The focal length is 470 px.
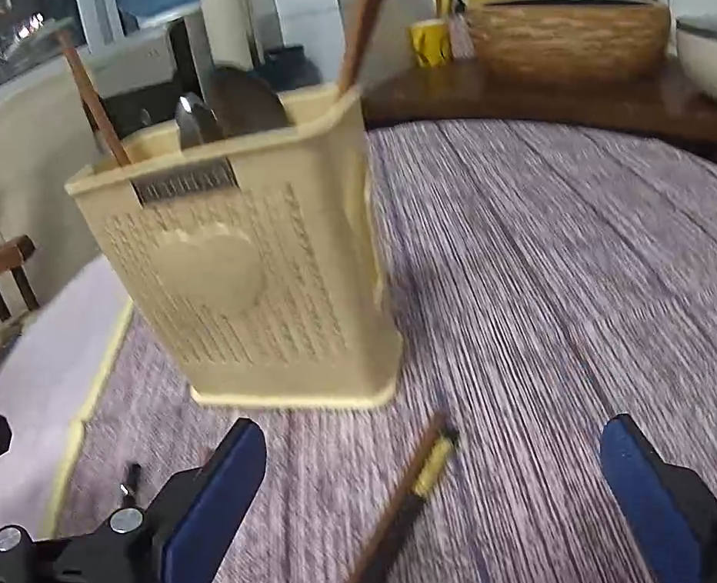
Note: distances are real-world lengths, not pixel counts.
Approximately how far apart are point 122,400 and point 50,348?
0.498 feet

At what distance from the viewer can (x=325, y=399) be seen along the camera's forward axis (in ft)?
0.85

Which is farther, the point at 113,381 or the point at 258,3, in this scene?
the point at 258,3

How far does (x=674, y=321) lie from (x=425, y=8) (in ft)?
3.47

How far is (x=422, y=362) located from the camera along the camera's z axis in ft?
0.89

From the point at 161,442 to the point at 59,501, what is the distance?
8.8 cm

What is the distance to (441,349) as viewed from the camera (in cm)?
27.7

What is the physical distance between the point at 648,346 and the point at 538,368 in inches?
2.67

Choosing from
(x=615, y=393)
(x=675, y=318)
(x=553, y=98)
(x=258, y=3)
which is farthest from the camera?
(x=258, y=3)

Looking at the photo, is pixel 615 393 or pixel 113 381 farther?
pixel 113 381

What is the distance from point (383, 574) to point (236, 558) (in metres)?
0.07

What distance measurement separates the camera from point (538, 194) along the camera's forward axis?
1.319 feet

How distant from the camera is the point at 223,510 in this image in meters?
0.09

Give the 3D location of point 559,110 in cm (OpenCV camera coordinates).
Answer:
(29.2, -27.4, 62.4)

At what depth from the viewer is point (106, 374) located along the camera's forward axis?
1.082ft

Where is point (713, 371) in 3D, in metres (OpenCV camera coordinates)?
(0.194, 0.045, 0.205)

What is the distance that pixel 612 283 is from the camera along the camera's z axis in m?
0.28

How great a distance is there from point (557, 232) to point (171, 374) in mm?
309

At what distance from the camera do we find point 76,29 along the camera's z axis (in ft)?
2.72

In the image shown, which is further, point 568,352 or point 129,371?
point 129,371

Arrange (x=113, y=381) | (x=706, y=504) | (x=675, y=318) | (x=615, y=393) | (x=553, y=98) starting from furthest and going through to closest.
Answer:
1. (x=553, y=98)
2. (x=113, y=381)
3. (x=675, y=318)
4. (x=615, y=393)
5. (x=706, y=504)

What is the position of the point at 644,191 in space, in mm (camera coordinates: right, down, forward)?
(257, -93, 368)

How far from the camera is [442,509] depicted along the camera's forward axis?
194 mm
